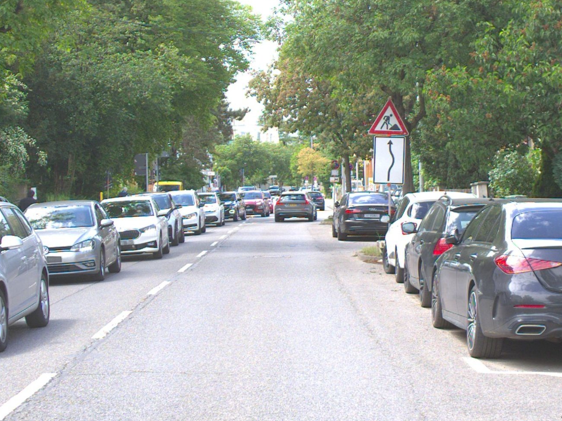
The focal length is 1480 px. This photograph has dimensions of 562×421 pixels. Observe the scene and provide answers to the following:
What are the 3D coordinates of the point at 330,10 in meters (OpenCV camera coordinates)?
(0.98, -3.90, 28.97)

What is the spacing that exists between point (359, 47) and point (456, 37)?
195cm

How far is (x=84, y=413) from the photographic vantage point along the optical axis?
32.9 feet

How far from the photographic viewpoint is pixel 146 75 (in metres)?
62.4

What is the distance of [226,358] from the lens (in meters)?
13.1

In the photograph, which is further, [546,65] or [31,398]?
[546,65]

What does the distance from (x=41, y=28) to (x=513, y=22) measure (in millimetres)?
19228

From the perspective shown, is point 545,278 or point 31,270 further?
point 31,270

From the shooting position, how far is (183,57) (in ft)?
216

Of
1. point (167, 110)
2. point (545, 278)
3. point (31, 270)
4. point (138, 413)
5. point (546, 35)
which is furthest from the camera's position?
point (167, 110)

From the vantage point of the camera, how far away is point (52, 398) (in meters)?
10.8

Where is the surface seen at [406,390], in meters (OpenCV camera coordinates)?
(0.95, 1.35, 11.18)

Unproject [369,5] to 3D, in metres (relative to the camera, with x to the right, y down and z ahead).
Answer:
(1.71, -3.95, 28.58)

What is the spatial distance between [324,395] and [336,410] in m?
0.58

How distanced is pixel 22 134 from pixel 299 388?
4618cm

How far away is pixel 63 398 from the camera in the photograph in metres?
10.7

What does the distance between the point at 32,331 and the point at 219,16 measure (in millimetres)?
59113

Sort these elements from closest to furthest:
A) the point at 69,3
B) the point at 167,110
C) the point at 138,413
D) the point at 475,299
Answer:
the point at 138,413 < the point at 475,299 < the point at 69,3 < the point at 167,110

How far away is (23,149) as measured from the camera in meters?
55.2

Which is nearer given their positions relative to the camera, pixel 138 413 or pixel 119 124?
pixel 138 413

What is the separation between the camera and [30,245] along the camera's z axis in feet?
48.7

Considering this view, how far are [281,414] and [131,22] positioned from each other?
6393 cm

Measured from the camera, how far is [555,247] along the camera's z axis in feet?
40.4
